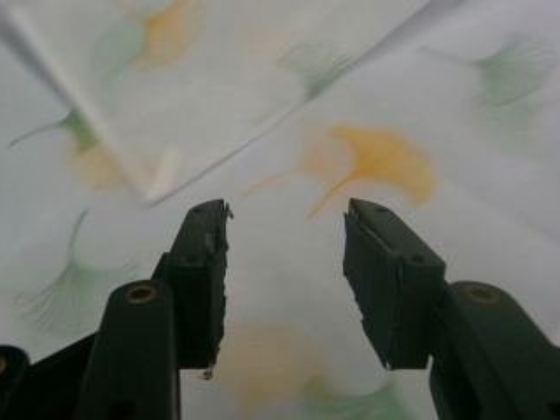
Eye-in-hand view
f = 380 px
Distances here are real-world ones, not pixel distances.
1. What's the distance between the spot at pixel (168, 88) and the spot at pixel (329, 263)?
About 13.8 centimeters
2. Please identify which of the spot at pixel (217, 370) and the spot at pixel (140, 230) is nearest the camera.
The spot at pixel (217, 370)
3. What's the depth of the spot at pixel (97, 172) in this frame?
About 19.1 centimeters
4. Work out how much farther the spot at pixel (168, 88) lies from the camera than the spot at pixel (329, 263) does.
About 5.6 centimeters
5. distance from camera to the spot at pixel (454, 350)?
About 6.6 centimeters
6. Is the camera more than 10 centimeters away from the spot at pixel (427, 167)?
Yes
